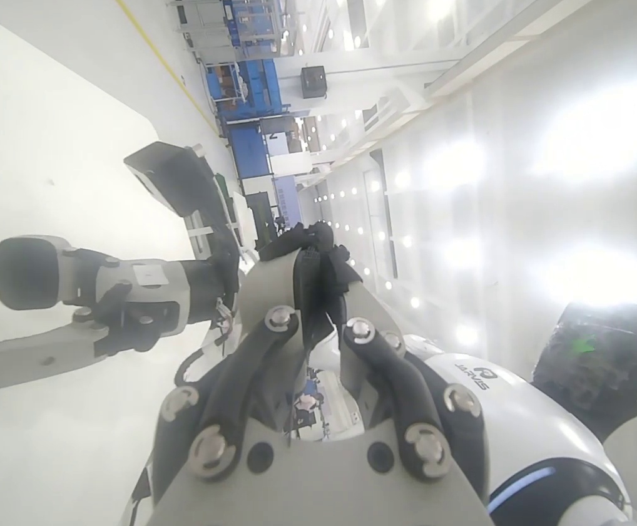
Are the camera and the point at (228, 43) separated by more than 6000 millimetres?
no

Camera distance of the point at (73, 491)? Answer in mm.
About 304 millimetres from the camera.

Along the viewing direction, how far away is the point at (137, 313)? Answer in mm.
Somewhere near 198 millimetres.

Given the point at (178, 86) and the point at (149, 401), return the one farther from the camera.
The point at (178, 86) is the farther one.

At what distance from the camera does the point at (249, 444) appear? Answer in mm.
Close to 66 millimetres.

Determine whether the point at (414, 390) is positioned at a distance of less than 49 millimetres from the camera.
no

